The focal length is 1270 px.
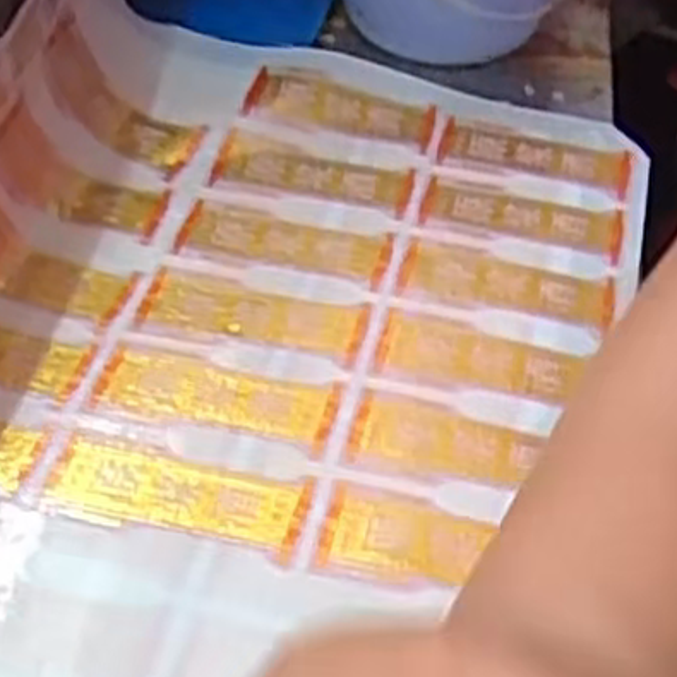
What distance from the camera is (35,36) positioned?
559mm

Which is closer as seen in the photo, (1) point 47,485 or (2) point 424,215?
(1) point 47,485

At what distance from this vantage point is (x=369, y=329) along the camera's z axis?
52.4 cm

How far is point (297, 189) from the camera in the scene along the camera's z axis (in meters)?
0.590

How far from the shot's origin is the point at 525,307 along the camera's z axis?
0.538 metres

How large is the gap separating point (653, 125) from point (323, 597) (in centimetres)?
117.4

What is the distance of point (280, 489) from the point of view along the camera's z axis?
46.3 cm

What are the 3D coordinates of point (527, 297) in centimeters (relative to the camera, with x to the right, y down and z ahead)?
(8.1, -1.8, 54.3)

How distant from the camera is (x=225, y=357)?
510mm

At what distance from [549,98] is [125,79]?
0.216 meters

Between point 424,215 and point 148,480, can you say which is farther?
point 424,215

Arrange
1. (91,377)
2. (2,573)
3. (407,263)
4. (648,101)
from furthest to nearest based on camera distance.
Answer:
(648,101), (407,263), (91,377), (2,573)

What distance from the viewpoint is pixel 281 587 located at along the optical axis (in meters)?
0.432

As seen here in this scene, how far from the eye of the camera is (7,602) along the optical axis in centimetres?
42.6

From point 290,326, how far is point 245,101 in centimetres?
16.5

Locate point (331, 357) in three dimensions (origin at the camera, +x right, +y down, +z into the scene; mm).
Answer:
(-2, 8, 512)

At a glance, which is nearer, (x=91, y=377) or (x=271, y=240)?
(x=91, y=377)

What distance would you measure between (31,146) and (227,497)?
0.640 ft

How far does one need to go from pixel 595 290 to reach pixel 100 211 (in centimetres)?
22.4

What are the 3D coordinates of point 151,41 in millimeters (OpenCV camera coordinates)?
(-93, -148, 640)

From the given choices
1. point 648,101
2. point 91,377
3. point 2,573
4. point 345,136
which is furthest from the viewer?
point 648,101

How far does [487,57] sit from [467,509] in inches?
11.97

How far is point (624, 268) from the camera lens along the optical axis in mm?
563
